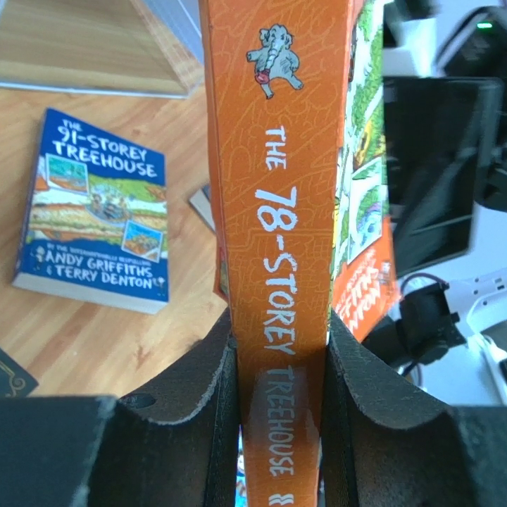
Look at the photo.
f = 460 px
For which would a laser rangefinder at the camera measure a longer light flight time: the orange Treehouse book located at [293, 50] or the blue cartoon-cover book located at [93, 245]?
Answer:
the blue cartoon-cover book
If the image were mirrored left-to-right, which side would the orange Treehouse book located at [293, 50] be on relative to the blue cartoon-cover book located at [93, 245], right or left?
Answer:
left
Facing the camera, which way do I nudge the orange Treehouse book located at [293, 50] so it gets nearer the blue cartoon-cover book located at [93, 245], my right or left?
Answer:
right
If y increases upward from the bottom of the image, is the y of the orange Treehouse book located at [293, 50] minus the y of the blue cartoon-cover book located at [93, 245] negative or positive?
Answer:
positive
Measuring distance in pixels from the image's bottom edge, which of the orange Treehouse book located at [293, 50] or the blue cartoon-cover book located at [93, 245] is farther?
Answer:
the orange Treehouse book
